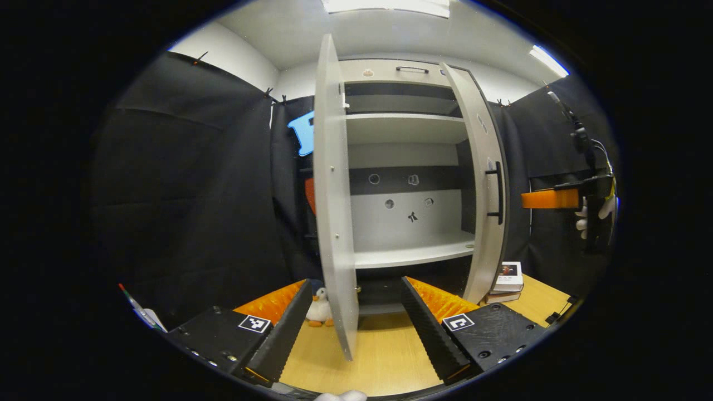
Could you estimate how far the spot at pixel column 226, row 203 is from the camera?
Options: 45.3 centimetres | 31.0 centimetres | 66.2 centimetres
66.2 centimetres

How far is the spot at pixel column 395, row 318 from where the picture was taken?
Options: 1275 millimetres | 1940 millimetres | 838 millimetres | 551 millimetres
551 millimetres

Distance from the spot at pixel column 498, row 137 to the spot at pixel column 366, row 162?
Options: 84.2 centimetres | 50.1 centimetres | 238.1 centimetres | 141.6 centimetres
50.1 centimetres

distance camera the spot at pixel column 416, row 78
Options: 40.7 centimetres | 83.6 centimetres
40.7 centimetres

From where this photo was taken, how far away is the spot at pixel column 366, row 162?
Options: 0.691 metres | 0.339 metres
0.691 metres

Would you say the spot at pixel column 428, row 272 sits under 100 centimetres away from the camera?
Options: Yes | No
Yes

